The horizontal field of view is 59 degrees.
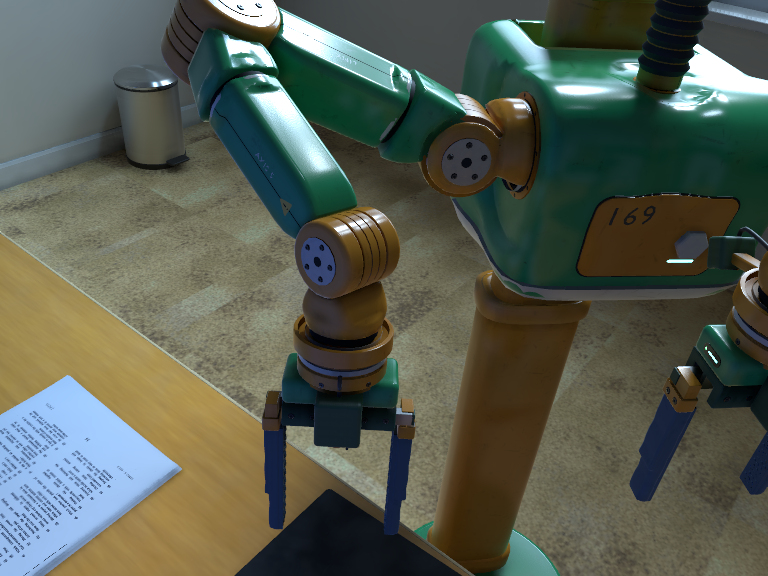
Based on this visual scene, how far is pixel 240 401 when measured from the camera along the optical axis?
72.28 inches

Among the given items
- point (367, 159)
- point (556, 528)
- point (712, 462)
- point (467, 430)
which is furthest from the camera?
point (367, 159)

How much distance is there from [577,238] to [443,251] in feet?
6.257

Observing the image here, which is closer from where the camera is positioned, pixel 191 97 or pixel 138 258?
pixel 138 258

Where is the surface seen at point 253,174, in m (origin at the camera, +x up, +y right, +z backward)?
(0.076, -0.087, -0.452)

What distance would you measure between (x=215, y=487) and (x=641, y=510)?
1270 millimetres

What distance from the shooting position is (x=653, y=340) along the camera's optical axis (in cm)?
218.1

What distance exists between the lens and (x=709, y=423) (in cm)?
190.1

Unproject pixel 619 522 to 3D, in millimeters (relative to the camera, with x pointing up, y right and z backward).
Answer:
(-562, 564, -1615)

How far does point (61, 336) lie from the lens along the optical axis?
89.9cm

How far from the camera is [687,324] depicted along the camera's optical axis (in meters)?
2.263

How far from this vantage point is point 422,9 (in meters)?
2.836

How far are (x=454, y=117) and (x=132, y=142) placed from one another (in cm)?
253.2

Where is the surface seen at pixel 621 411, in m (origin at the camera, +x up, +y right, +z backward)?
(-0.350, 0.674, -1.913)

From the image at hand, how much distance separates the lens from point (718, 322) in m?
2.285

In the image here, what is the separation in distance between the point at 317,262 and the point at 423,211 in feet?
7.678

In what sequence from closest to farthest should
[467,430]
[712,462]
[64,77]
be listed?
[467,430]
[712,462]
[64,77]

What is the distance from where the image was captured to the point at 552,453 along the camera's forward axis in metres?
1.771

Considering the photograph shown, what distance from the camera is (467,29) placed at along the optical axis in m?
2.747

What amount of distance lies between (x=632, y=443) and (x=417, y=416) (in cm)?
58.4

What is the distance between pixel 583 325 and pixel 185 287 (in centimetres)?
131.5

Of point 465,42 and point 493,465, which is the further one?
point 465,42

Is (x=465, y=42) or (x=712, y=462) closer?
(x=712, y=462)
